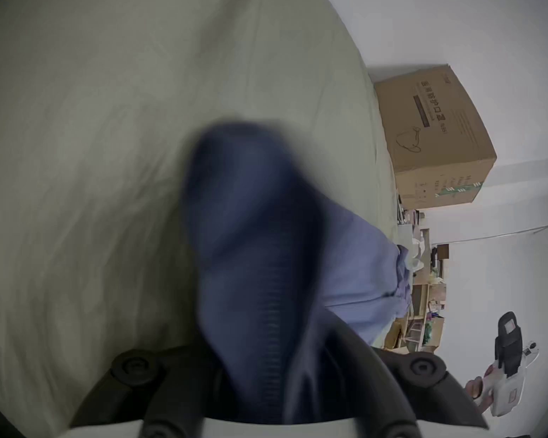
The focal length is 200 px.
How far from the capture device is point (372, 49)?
2.140 ft

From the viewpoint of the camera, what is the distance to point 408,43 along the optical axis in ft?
1.800

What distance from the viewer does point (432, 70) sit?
2.074 ft

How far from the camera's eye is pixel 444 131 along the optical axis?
0.590m

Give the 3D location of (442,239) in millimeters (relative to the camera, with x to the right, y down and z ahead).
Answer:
(2425, 357, 2225)

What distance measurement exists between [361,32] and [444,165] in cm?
70.3

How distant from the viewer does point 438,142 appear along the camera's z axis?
1.989ft

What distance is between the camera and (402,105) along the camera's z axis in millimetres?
753

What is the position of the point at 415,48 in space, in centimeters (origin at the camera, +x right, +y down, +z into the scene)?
(69.4, -81.5, 55.7)

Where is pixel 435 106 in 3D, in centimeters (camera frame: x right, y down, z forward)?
(75.7, -50.7, 62.5)

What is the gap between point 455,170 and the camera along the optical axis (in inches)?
21.85

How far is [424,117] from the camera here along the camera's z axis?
66.3 centimetres

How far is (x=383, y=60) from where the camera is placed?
693 millimetres
